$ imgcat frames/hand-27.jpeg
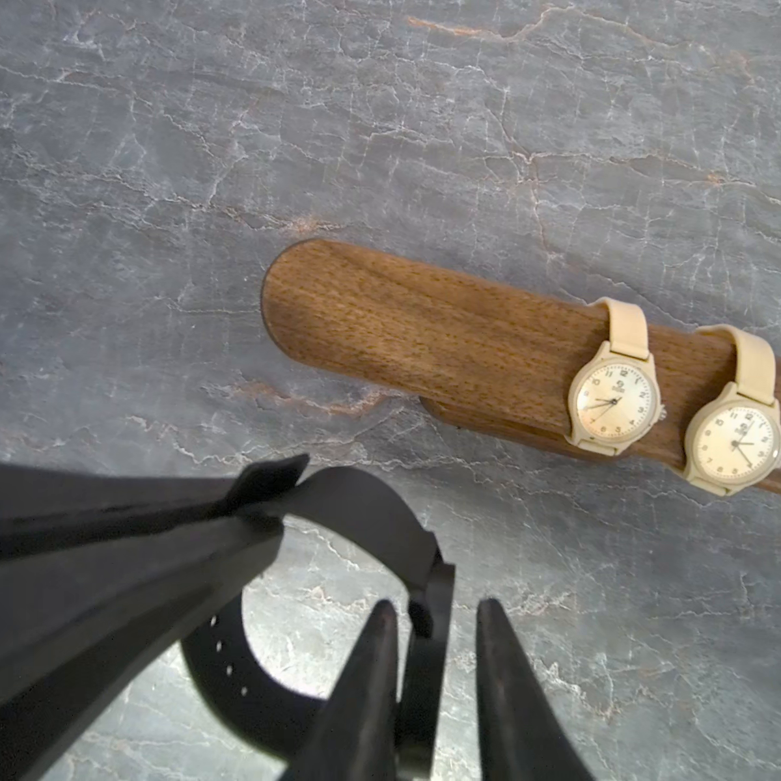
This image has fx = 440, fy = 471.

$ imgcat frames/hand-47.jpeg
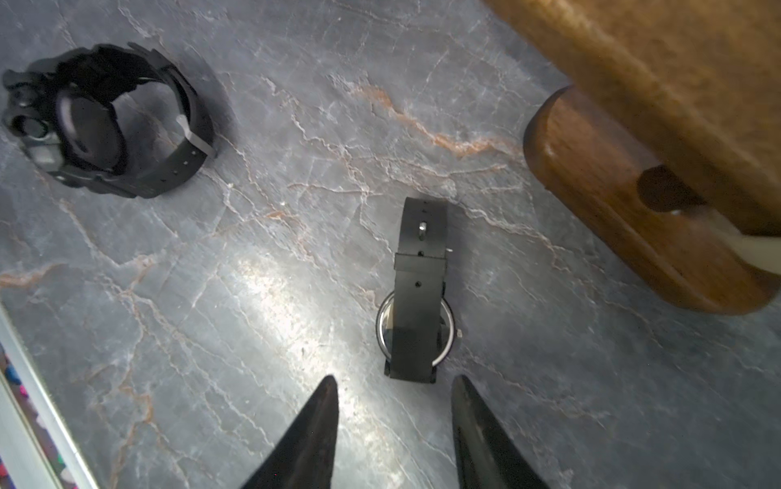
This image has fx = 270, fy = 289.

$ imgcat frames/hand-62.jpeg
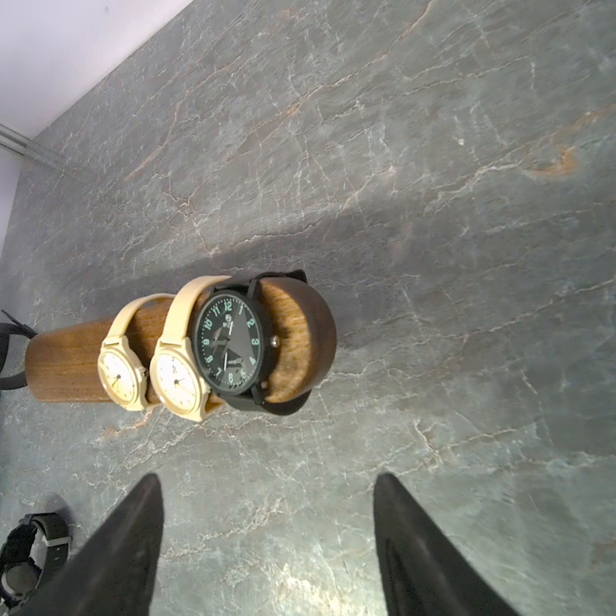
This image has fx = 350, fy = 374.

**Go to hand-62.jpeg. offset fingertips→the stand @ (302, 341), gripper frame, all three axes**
14 mm to the right, 15 mm up, 50 mm forward.

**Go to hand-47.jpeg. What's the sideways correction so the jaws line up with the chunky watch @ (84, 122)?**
155 mm to the left.

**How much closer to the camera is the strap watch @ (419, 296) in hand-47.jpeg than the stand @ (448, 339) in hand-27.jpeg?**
54 mm.

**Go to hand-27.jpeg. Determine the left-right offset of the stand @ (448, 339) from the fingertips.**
5 mm to the right.

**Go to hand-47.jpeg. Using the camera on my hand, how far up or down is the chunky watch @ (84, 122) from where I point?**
75 mm up.

